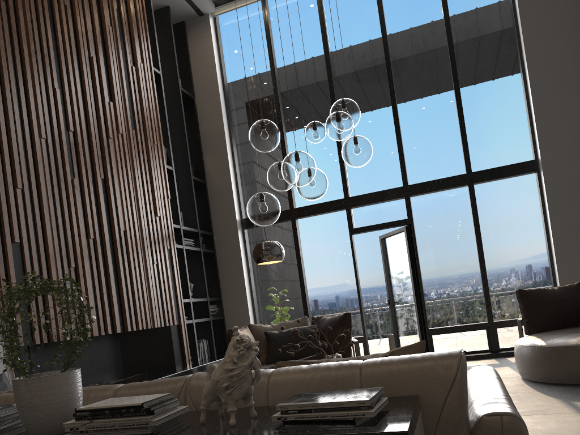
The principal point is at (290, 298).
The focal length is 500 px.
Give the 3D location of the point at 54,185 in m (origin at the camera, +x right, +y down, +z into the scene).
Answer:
(-2.13, -1.02, 4.48)

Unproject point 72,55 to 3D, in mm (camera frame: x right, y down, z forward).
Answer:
(-2172, -2418, 4945)

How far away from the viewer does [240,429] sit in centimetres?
138

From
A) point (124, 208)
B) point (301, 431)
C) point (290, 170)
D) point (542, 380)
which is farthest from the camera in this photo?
point (124, 208)

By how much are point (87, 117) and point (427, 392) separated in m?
4.82

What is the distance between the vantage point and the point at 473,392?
6.23 ft

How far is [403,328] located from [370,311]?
17429 millimetres

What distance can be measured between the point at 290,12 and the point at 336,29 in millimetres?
797

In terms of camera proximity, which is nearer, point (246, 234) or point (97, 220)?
point (97, 220)

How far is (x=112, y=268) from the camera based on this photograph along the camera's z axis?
5.12m

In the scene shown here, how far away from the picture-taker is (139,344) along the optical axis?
19.2ft

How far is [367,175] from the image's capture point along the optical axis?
23.9ft

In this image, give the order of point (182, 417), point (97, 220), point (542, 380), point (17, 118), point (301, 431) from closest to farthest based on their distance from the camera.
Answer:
point (301, 431) → point (182, 417) → point (17, 118) → point (542, 380) → point (97, 220)

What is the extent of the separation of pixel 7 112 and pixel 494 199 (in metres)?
5.78

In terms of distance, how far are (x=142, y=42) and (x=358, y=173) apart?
3357mm

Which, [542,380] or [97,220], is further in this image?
[97,220]

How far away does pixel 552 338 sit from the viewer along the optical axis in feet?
15.2

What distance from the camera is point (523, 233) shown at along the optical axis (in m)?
6.66

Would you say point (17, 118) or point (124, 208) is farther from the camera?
point (124, 208)

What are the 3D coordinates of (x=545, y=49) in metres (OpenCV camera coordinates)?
(3.24, -3.15, 6.28)

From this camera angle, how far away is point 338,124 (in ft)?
10.4

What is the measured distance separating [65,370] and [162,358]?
437cm

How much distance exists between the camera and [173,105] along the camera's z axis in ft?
24.3
